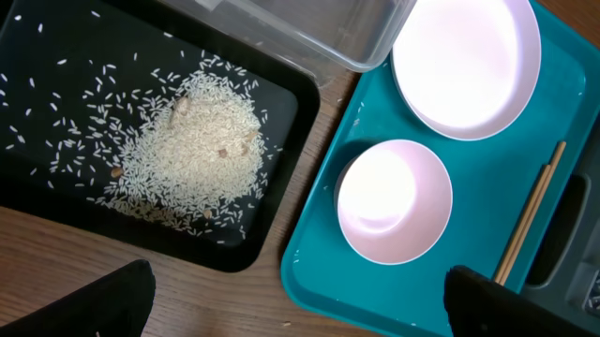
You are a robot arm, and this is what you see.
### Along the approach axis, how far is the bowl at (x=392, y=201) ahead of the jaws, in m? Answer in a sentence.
The approach depth from the fingertips to the bowl at (x=392, y=201) is about 0.207m.

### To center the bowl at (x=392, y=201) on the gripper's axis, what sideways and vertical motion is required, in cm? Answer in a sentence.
The sideways and vertical offset from the gripper's axis to the bowl at (x=392, y=201) is 9.8cm to the right and 10.2cm down.

